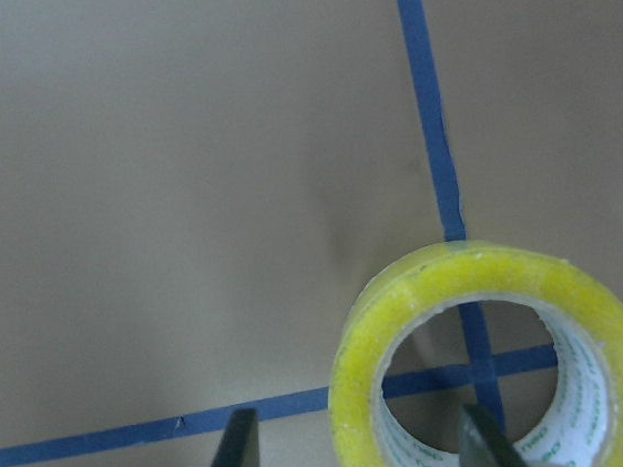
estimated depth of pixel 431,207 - 8.6 inches.
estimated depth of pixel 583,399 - 7.3 inches.
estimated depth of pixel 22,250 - 9.5 inches.
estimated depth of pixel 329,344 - 8.9 inches.
